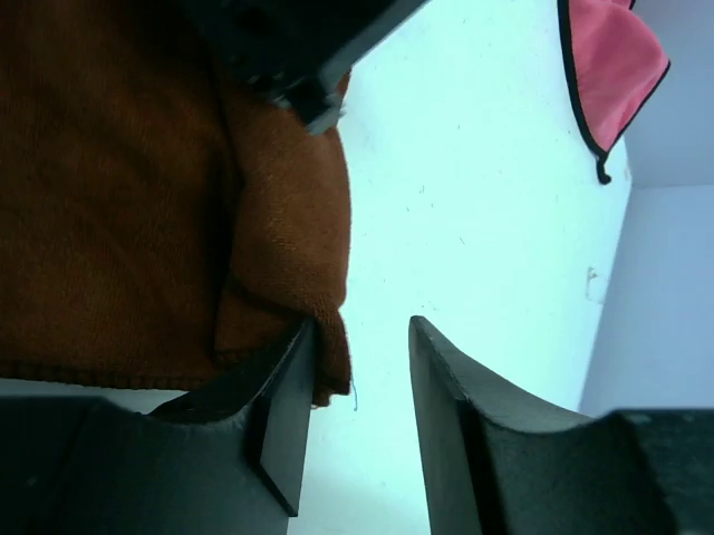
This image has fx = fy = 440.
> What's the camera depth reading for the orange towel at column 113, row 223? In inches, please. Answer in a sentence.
I'd estimate 5.7 inches.
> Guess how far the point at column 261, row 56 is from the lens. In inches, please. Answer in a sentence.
It's about 3.8 inches away.
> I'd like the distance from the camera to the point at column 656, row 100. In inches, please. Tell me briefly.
Looks like 24.9 inches.
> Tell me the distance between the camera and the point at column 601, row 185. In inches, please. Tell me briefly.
23.6 inches or so.
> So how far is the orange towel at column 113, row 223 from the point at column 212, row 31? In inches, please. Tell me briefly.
roughly 3.0 inches
